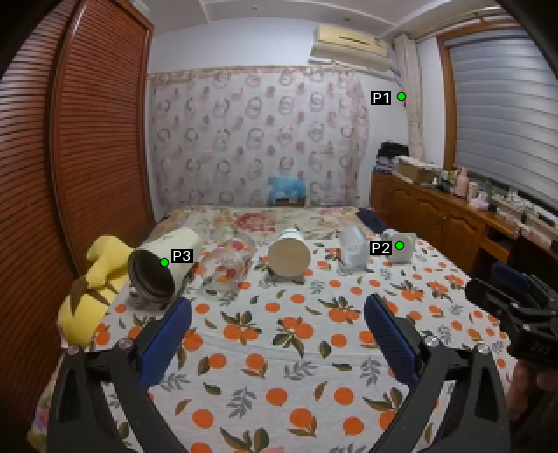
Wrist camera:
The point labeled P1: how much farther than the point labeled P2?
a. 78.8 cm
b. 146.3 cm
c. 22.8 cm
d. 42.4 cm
b
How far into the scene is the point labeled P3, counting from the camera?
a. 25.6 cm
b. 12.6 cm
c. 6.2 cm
a
